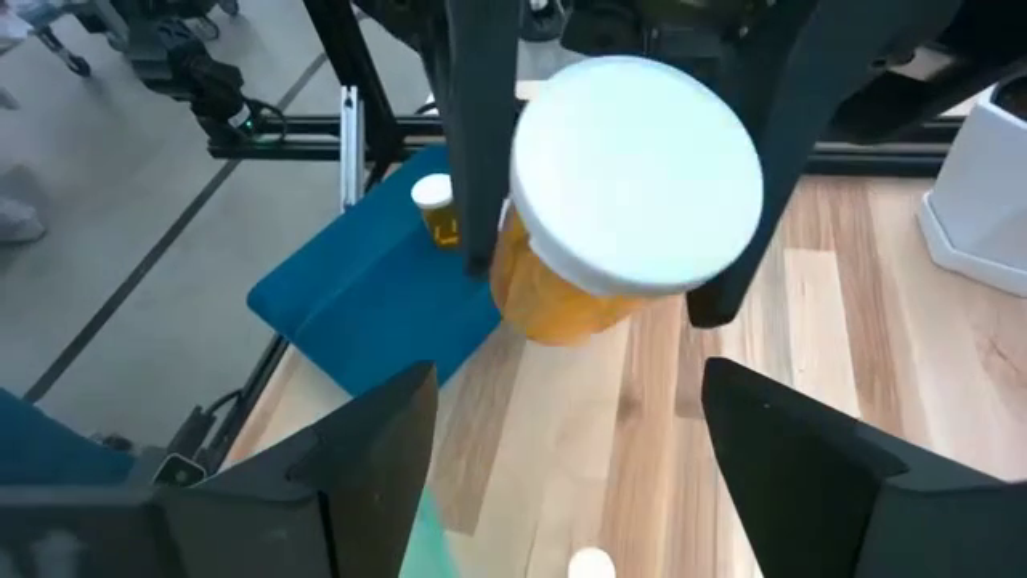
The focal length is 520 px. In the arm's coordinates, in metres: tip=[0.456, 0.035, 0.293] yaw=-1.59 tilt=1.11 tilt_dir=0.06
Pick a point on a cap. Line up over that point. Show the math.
Cap: pixel (633, 153)
Spot straight below the gripper: (569, 377)
Error right in the image ≈ 0.016 m
Error up in the image ≈ 0.019 m
Image right, in the arm's axes = (cos(yaw), sin(yaw)) = (cos(-1.59), sin(-1.59)) = (-0.019, -1.000)
Image up, in the arm's axes = (-sin(yaw), cos(yaw)) = (1.000, -0.019)
Move = error right × image right + error up × image up = 0.016 × (-0.019, -1.000) + 0.019 × (1.000, -0.019) = (0.019, -0.016) m
New position = tip + move = (0.456, 0.035) + (0.019, -0.016) = (0.475, 0.019) m
Length of the move = √(0.019² + (-0.016)²) = 0.025 m
Lined up to begin with (within 0.02 m)? 0.025 ≥ 0.02, so no
